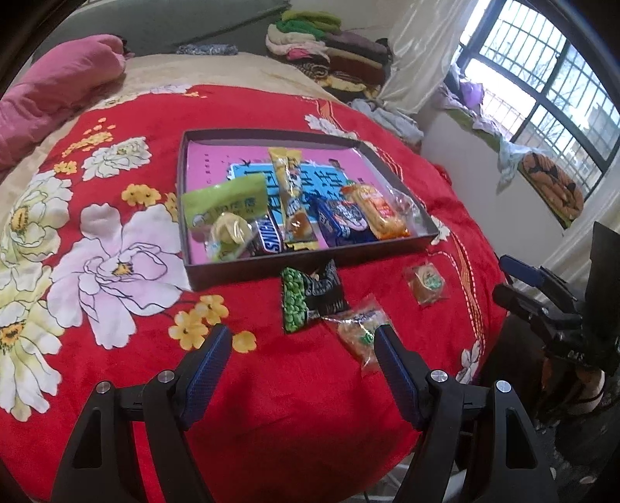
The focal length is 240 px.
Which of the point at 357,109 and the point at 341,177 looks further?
the point at 357,109

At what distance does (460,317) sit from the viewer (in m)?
0.251

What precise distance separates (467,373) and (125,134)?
600mm

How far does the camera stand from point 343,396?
0.165 meters

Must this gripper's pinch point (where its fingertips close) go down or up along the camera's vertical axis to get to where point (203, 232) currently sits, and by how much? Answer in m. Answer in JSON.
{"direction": "up", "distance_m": 0.063}

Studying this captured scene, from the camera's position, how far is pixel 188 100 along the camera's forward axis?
384 mm

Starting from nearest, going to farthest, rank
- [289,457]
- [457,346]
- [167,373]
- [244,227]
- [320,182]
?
[167,373] < [289,457] < [244,227] < [457,346] < [320,182]

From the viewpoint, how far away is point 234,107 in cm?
40.9

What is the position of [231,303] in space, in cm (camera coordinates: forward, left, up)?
(17.1, 5.5, -2.9)

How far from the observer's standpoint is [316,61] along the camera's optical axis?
1.202m

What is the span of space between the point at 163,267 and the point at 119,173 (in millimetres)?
138

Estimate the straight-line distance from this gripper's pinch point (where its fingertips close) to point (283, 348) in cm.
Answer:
5.4

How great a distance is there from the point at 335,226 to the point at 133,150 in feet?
0.910

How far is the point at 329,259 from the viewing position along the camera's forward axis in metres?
0.214

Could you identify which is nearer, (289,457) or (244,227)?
(289,457)

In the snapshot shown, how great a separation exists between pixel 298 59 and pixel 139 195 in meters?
1.646

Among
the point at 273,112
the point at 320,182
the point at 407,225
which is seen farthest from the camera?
the point at 273,112

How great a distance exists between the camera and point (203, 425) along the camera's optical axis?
0.395ft

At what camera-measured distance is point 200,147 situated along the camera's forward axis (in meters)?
0.275

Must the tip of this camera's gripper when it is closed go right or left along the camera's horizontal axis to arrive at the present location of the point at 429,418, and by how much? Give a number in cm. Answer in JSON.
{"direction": "right", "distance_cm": 3.9}

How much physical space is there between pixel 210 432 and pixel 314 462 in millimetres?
76

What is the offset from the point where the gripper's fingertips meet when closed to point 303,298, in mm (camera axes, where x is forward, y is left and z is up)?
(50, 1, 9)

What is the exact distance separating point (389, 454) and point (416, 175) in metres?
0.464

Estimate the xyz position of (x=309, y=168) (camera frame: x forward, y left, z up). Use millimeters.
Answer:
(324, -5, 138)

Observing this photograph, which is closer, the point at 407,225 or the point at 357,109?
the point at 407,225

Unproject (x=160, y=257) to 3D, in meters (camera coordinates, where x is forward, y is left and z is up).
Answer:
(0.183, 0.127, 0.007)

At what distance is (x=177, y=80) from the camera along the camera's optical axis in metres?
0.504
